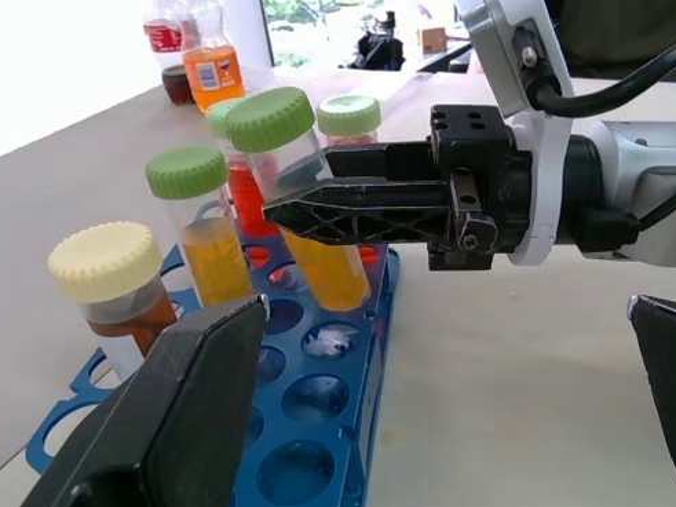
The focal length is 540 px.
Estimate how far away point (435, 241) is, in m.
0.227
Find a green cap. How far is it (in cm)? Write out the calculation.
Location: (193, 171)
Edge pixels: (147, 180), (226, 167)
Size in pixels = √((226 − 147)² + (180 − 167)²) = 80 px
Physical size ≈ 3.4 cm
Depth = focal length × physical size / size in pixels = 540 × 3.4 / 80 = 22.9 cm
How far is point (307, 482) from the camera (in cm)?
20.4
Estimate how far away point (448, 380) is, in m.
0.291
